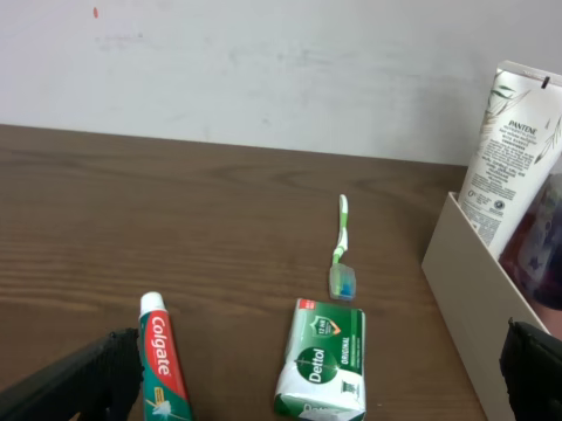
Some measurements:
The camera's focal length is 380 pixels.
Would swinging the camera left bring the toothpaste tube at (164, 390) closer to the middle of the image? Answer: yes
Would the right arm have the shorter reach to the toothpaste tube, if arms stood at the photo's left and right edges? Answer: no
